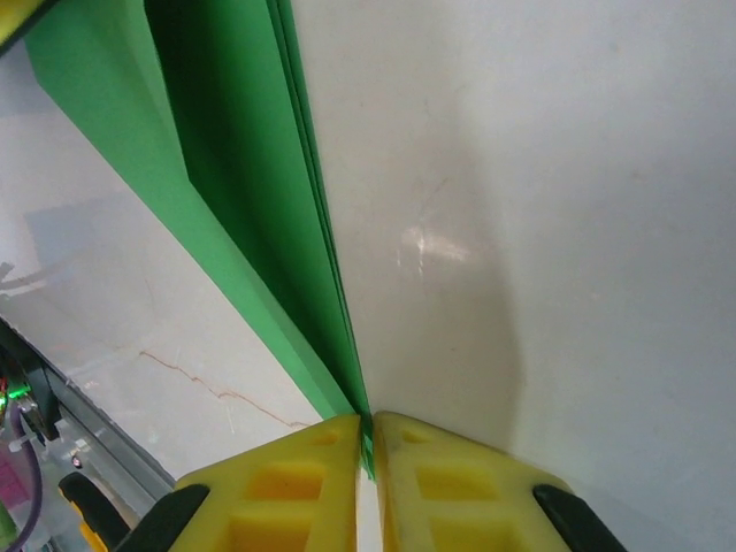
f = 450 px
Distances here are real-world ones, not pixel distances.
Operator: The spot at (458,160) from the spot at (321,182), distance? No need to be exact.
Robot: 3 cm
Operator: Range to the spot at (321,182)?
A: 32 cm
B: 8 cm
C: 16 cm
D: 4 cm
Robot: B
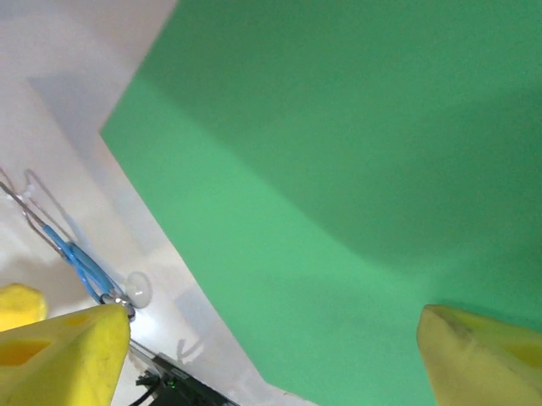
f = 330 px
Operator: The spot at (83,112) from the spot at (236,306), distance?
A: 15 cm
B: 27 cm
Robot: A
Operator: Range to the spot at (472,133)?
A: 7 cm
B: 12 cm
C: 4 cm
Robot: A
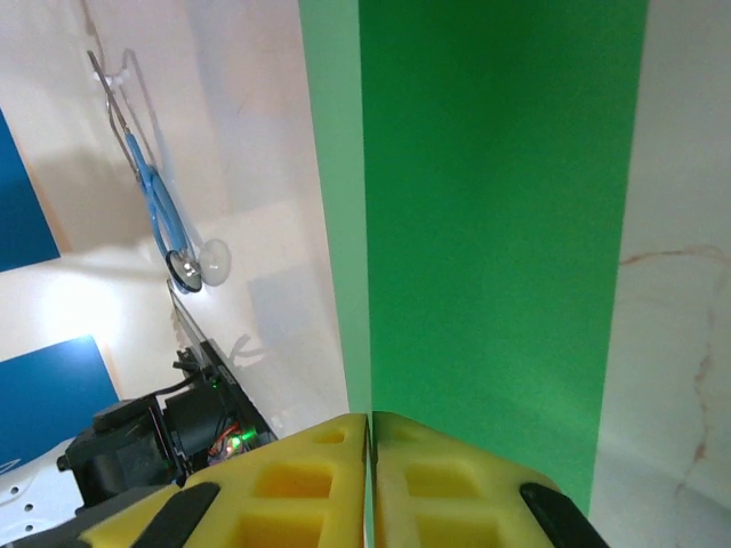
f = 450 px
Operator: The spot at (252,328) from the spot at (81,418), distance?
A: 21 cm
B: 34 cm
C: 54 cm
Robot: C
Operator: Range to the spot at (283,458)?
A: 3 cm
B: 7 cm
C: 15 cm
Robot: B
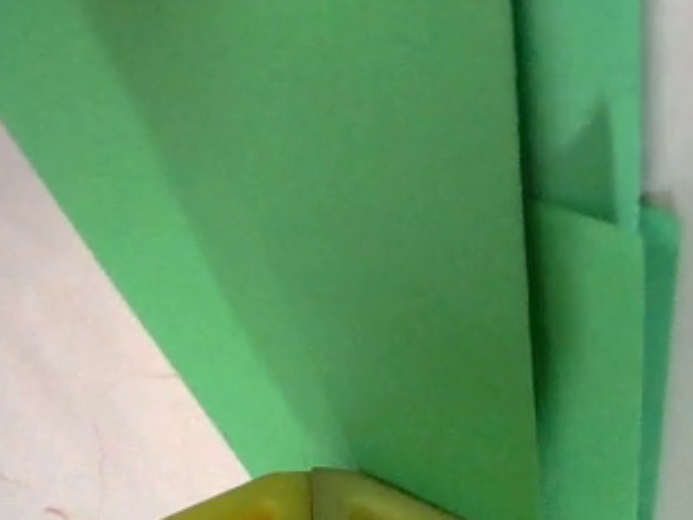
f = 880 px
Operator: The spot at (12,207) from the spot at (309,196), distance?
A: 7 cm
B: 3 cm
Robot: A
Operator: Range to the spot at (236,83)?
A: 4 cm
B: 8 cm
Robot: B
